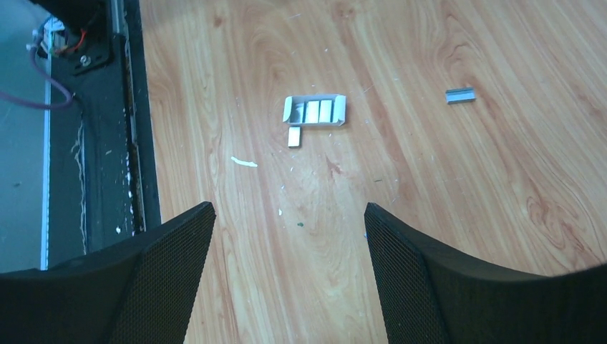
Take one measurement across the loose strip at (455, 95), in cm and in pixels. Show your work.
True span: about 2.8 cm
Edge pixels: (445, 97), (474, 93)
Apparent span = sqrt((474 - 445)^2 + (97 - 93)^2) = 29 px
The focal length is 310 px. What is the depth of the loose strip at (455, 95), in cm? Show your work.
Depth = focal length * true span / apparent span = 310 * 2.8 / 29 = 29.9 cm
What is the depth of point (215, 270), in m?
0.316
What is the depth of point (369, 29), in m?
0.354
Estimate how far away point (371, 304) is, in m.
0.274
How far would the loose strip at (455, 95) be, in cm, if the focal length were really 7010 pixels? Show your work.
Depth = focal length * true span / apparent span = 7010 * 2.8 / 29 = 676.8 cm
